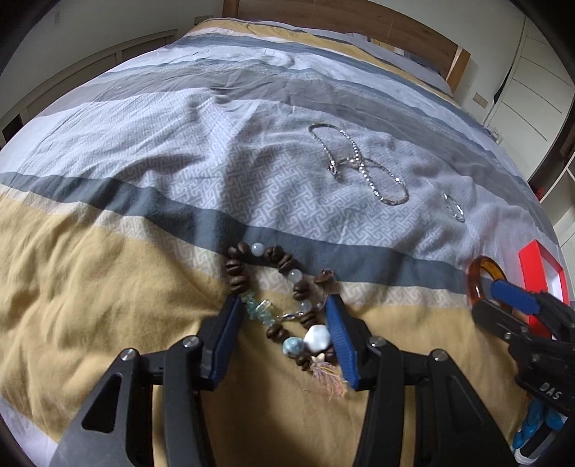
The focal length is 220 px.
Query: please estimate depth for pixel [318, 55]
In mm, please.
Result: 580 mm
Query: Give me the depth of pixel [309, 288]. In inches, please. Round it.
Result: 4 in
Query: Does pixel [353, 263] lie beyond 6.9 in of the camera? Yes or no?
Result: no
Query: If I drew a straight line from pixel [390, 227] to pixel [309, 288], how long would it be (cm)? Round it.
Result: 8 cm
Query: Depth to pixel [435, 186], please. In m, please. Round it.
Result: 0.20 m
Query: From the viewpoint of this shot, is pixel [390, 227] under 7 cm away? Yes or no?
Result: no
